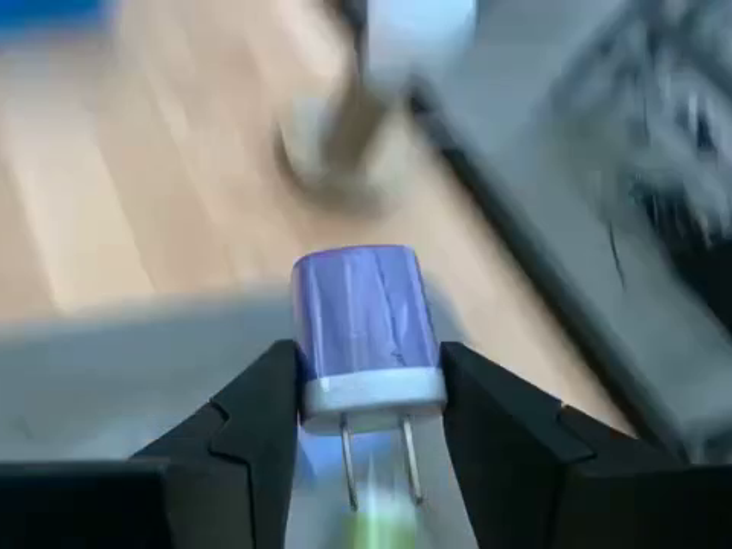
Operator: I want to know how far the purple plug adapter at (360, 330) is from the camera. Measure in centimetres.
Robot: 9.1 cm
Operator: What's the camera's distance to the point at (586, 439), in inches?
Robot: 2.6 in
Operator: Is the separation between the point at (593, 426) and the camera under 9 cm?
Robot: Yes
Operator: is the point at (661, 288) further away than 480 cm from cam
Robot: No
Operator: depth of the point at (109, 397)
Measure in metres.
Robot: 0.213 m
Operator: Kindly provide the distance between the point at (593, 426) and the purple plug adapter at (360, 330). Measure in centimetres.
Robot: 4.0 cm
